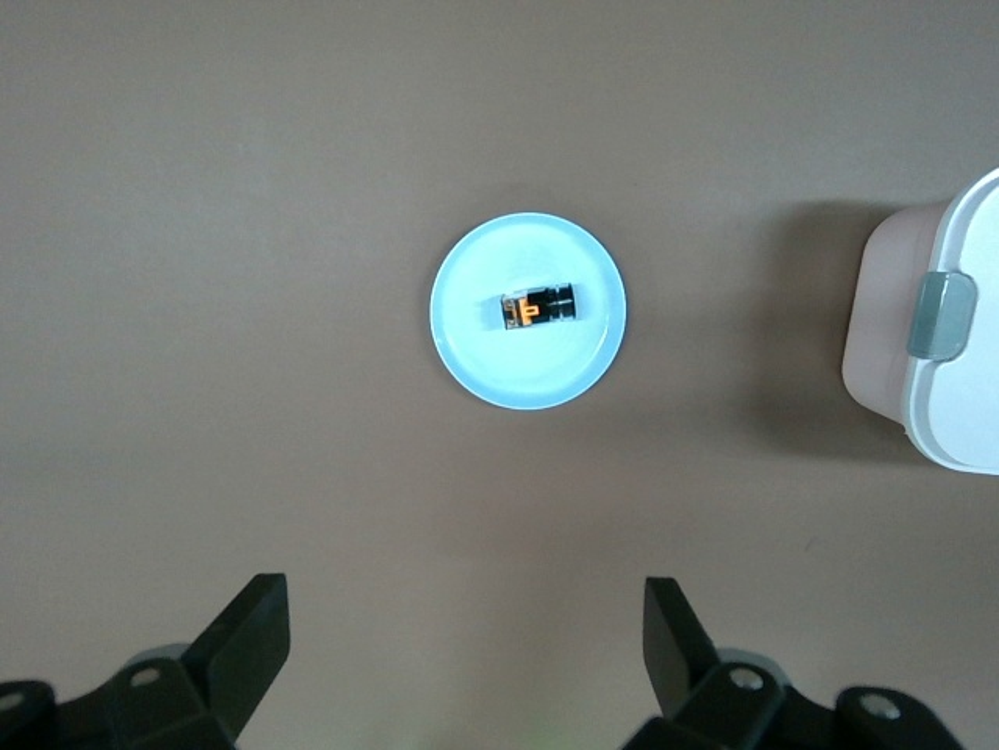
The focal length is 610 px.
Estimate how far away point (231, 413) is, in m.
0.60
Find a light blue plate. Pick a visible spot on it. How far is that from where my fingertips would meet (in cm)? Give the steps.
Where the fingertips would meet: at (466, 610), depth ~ 16.4 cm
Light blue plate: at (539, 366), depth ~ 59.8 cm
Forward = object depth - fingertip depth = 59.8 - 16.4 = 43.4 cm
Right of the fingertips ~ 4.5 cm
Down from the fingertips ~ -7.7 cm
Straight-line distance = sqrt(forward**2 + right**2 + down**2) = sqrt(43.4**2 + 4.5**2 + (-7.7)**2) = 44.3 cm
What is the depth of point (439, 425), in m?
0.61
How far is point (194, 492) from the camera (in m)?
0.62
